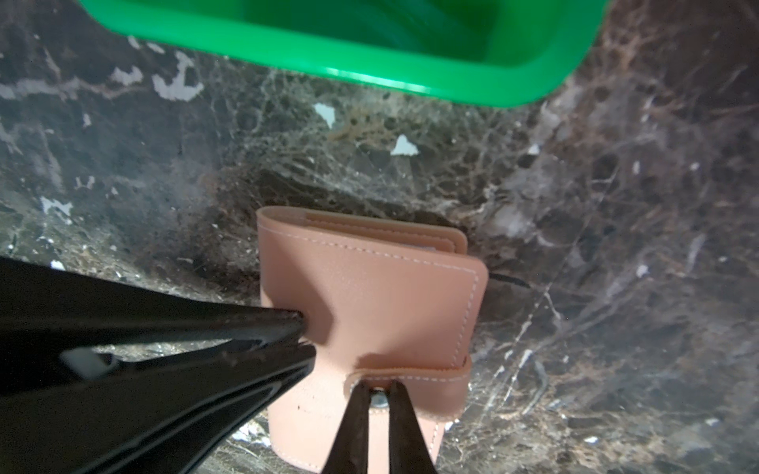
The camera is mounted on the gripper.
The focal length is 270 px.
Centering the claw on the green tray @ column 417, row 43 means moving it 13 mm right and 102 mm up.
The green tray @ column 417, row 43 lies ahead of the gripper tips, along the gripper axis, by 32 mm.
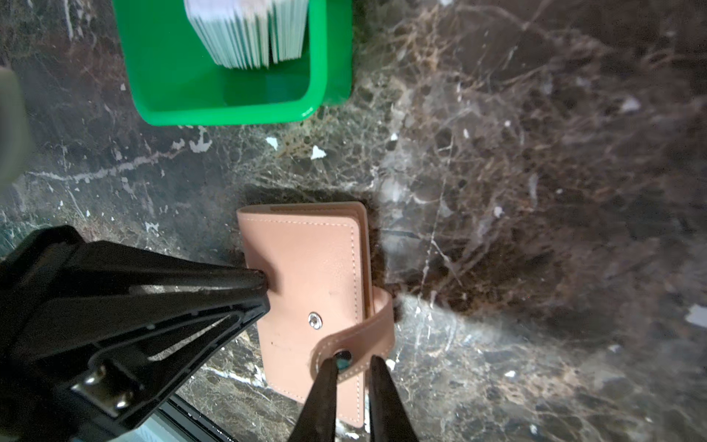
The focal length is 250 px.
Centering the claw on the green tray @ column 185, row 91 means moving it 78 mm left and 90 mm up.
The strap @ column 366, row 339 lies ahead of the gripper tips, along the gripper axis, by 9 mm.
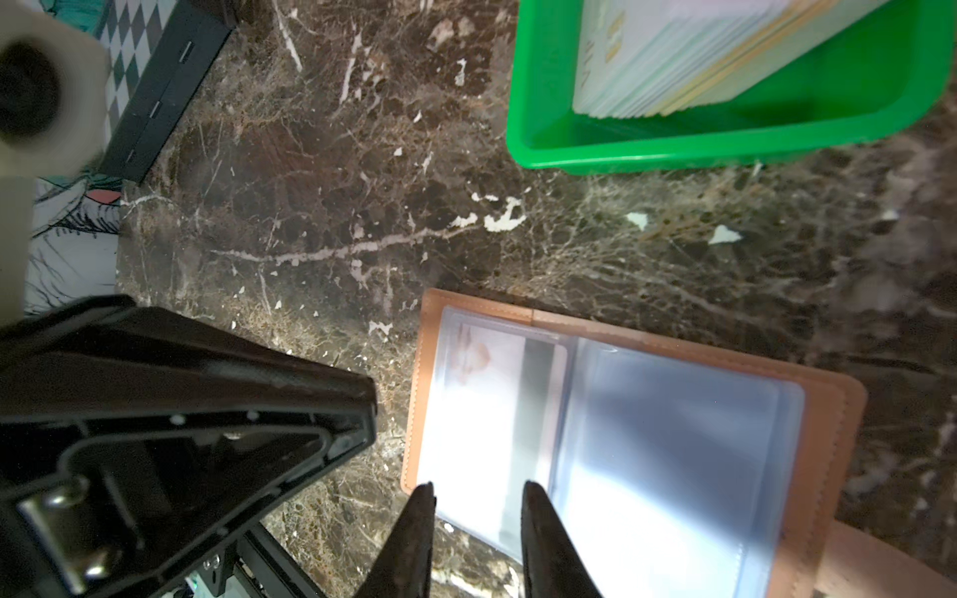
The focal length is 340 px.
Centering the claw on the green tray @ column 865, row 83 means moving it 115 mm right and 99 mm up.
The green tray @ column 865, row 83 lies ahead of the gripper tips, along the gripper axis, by 52 mm.
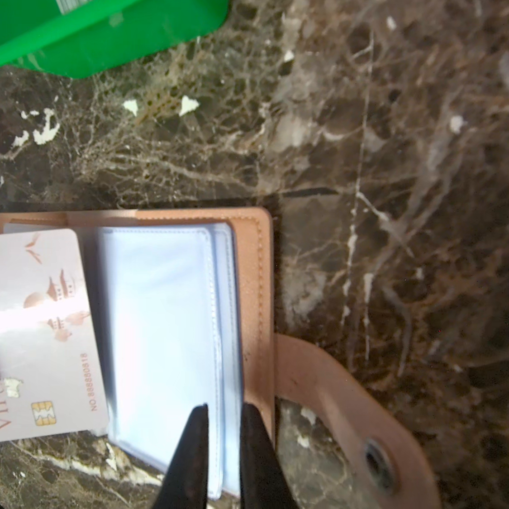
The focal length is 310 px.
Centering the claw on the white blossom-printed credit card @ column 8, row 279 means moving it 82 mm left and 24 mm up.
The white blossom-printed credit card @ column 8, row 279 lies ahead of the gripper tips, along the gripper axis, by 41 mm.
